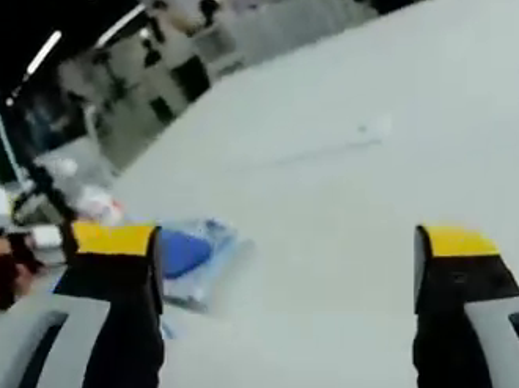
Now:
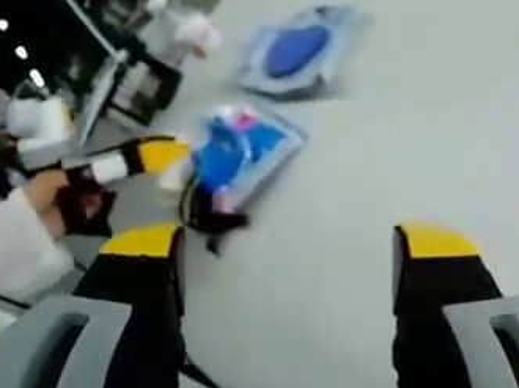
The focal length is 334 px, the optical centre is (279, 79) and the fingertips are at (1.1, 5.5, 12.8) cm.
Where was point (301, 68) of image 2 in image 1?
[182, 276]
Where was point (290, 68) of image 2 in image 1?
[173, 272]
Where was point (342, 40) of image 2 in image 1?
[221, 264]
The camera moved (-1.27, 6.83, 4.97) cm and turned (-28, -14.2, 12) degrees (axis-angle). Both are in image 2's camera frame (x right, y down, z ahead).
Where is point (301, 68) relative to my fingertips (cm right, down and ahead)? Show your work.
In image 1: (182, 276)
Lens distortion: too large to triangulate
Depth by eye ≈ 36.5 cm
Right of the camera = (x - centre x) × depth / focal length = (301 - 279) × 36.5 / 334 = 2.4 cm
Down from the camera = (y - centre y) × depth / focal length = (68 - 79) × 36.5 / 334 = -1.2 cm
From the fingertips = (right, down, depth) - fingertips = (2.4, -1.2, 36.5) - (1.1, 5.5, 12.8) = (1.3, -6.7, 23.7) cm
Is that point where the fingertips would close? no
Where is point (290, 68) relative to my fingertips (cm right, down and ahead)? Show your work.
In image 1: (173, 272)
Lens distortion: too large to triangulate
Depth by eye ≈ 37.3 cm
Right of the camera = (x - centre x) × depth / focal length = (290 - 279) × 37.3 / 334 = 1.2 cm
Down from the camera = (y - centre y) × depth / focal length = (68 - 79) × 37.3 / 334 = -1.2 cm
From the fingertips = (right, down, depth) - fingertips = (1.2, -1.2, 37.3) - (1.1, 5.5, 12.8) = (0.1, -6.7, 24.5) cm
Is that point where the fingertips would close? no
